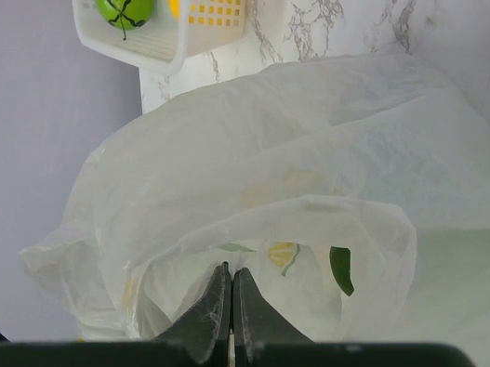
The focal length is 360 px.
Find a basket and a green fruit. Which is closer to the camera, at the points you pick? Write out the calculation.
Basket: pixel (158, 46), depth ≈ 44.8 cm
Green fruit: pixel (125, 14), depth ≈ 51.5 cm
Comparison: 44.8 < 51.5
Closer to the camera: basket
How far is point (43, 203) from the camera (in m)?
0.708
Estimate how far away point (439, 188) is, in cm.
22.6
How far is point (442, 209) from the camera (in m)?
0.225
